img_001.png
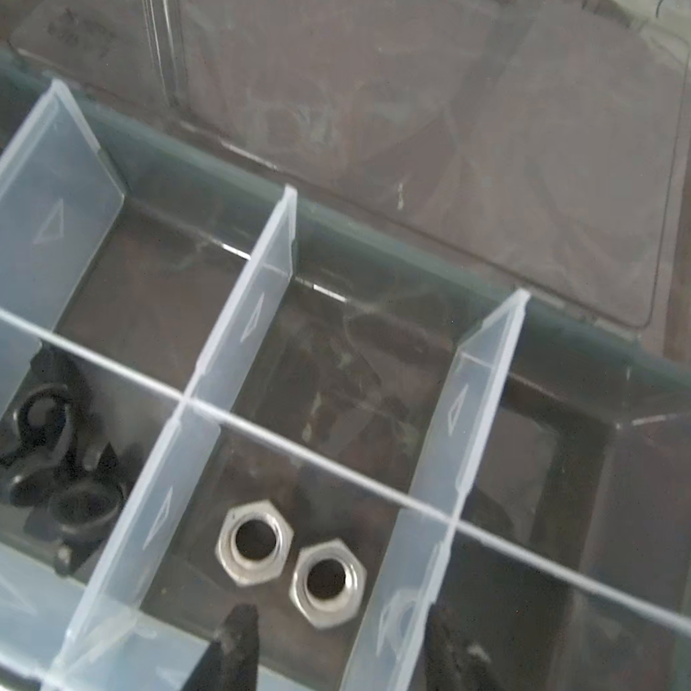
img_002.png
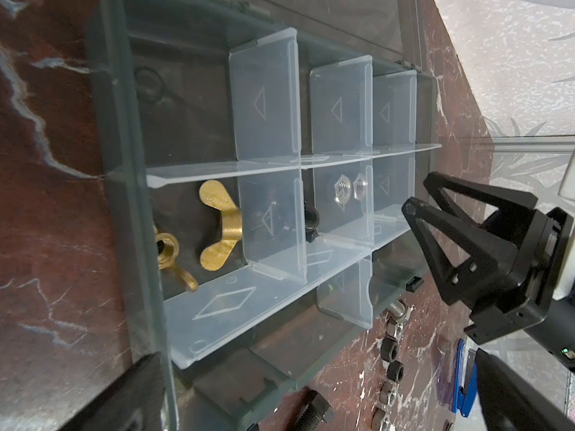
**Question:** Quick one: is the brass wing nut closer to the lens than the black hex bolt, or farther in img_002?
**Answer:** closer

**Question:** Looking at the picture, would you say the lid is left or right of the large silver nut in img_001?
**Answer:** right

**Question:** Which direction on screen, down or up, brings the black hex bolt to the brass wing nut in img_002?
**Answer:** up

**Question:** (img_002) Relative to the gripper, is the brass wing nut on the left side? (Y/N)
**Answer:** Y

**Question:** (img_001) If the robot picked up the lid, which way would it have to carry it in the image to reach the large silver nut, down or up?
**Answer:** down

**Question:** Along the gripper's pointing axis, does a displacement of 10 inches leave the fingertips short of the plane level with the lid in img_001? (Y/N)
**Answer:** N

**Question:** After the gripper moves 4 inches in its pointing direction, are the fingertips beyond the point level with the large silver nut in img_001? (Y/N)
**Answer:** Y

